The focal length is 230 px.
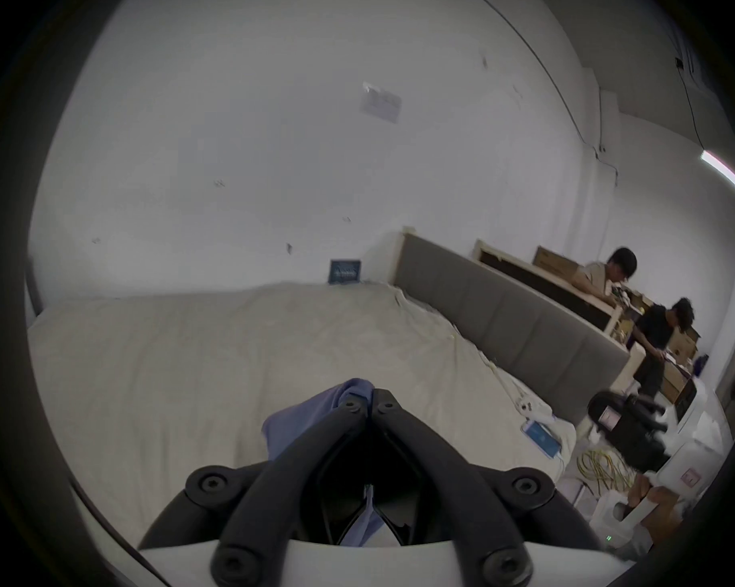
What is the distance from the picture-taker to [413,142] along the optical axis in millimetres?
1043

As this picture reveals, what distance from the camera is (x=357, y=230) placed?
1.147m

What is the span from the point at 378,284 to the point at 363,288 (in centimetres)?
12.0

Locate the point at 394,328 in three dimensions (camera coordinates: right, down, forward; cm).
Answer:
(10.1, 13.1, 84.3)

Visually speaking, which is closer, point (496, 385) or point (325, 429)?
point (325, 429)

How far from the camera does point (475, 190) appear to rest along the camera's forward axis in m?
1.414

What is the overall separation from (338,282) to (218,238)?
644 millimetres

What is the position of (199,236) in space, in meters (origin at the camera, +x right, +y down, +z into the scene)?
(-0.711, -0.240, 0.775)

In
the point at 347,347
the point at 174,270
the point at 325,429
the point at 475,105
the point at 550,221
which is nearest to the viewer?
the point at 325,429

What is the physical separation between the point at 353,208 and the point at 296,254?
35.9 cm

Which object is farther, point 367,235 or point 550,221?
point 550,221

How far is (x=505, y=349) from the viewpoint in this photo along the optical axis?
682 mm

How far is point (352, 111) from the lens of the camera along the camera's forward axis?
32.70 inches

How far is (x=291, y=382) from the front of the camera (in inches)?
21.00

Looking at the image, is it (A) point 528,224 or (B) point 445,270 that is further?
(A) point 528,224

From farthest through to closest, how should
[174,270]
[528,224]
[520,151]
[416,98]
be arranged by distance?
[528,224] > [520,151] > [416,98] > [174,270]

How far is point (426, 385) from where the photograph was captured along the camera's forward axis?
0.601 m

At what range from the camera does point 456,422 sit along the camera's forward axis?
19.39 inches

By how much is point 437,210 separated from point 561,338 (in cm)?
107.5

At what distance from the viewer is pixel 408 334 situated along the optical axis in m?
0.818

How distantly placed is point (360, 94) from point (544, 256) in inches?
109.71

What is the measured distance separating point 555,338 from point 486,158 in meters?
1.419

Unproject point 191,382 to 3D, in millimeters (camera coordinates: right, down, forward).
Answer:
(-446, 225, 434)
